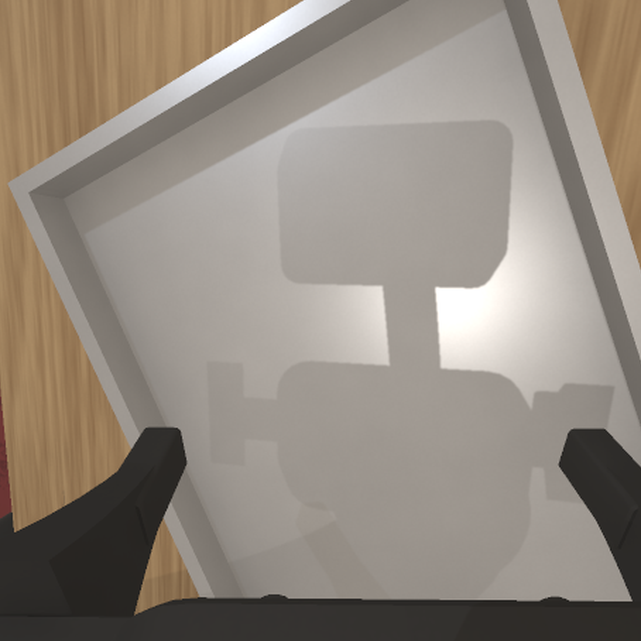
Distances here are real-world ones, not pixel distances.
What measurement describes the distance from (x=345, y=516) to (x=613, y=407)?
0.090 metres

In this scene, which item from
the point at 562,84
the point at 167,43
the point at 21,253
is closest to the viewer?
the point at 562,84

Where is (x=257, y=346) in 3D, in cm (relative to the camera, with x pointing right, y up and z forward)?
(-2.1, -0.9, 14.0)

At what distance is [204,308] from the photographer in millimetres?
143

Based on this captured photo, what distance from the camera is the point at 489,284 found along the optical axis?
0.122 m

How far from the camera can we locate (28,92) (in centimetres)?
14.9

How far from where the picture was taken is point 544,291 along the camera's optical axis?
0.390ft

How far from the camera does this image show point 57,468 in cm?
17.1

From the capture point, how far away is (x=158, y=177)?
0.459 ft

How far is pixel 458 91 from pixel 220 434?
130 mm

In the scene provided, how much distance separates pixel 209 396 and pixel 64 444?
0.236ft

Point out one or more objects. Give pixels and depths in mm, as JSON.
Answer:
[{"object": "tray", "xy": [372, 292], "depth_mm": 130}]

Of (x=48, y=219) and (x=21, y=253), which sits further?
(x=21, y=253)

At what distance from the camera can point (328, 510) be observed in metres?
0.143

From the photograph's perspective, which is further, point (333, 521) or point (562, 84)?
point (333, 521)

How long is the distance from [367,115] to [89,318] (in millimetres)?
107

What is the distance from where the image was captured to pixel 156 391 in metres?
0.152

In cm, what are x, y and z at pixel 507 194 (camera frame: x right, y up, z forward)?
(5.2, 3.5, 11.8)
